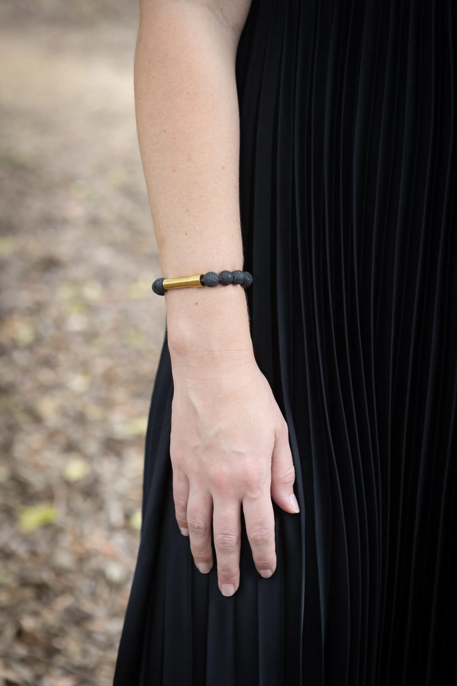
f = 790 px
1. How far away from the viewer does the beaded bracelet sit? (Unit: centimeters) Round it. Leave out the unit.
54
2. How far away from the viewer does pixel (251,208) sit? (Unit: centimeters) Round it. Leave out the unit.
60
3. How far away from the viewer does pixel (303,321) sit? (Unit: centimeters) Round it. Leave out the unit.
59
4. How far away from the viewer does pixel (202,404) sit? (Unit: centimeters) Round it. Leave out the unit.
54
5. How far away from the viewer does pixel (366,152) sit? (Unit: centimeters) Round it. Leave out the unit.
59
